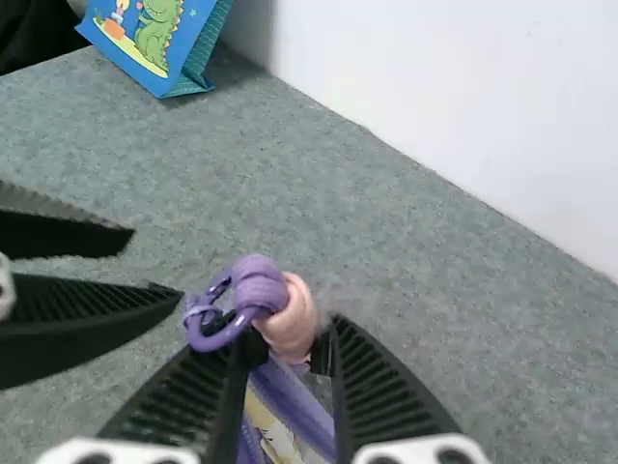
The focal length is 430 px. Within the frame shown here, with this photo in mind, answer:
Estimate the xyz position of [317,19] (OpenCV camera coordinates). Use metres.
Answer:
(-0.001, -0.259, 0.532)

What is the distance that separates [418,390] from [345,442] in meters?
0.02

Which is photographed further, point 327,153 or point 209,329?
point 327,153

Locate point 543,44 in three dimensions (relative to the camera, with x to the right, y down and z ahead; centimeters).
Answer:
(20.0, -16.7, 38.7)

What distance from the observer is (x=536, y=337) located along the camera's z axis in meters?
0.39

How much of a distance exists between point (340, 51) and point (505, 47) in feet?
0.66

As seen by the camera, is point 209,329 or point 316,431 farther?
point 316,431

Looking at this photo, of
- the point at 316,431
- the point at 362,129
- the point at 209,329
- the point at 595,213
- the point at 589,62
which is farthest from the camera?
the point at 362,129

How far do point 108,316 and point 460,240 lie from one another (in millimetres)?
375

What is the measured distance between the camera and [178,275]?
38.3 centimetres

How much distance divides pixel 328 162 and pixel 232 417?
41.5cm

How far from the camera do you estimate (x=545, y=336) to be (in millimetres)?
387

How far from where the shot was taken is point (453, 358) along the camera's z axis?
36.5cm

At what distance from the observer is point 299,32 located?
0.56 metres

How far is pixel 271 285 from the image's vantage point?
0.359ft

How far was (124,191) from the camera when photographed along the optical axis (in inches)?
16.95

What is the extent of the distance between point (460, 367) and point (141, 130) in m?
0.41

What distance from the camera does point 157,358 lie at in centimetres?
33.8

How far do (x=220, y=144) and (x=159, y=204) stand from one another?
104 mm

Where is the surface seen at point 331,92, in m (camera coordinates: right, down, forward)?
(0.018, -0.187, 0.580)

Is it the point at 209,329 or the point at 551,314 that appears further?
the point at 551,314

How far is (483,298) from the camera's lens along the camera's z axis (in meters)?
0.40

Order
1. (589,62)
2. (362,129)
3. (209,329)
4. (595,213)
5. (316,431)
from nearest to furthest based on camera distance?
(209,329) < (316,431) < (589,62) < (595,213) < (362,129)
